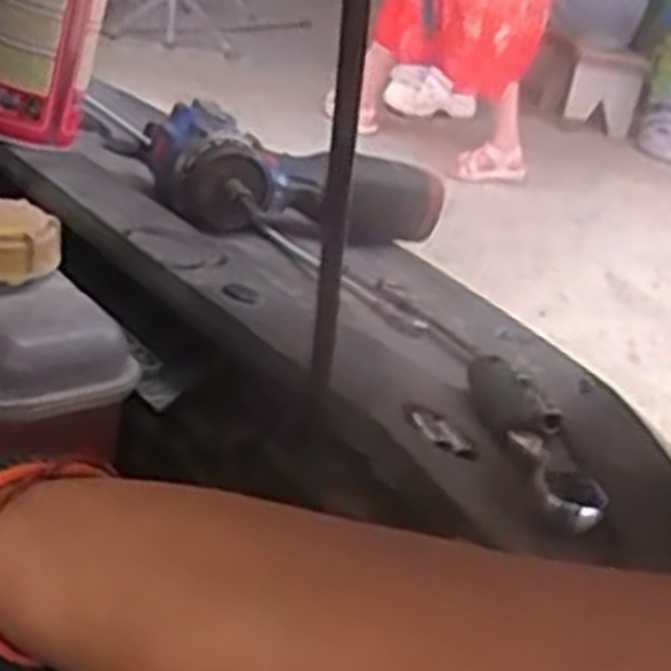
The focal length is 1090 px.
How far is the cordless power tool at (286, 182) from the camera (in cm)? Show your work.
Opposite edges: (145, 147), (431, 234)
Physical size across the line of sight ≈ 19.6 cm
Size in pixels = √((431 − 145)² + (234 − 147)²) = 299 px
Depth = focal length × physical size ÷ size in pixels = 1090 × 19.6 ÷ 299 = 71.5 cm
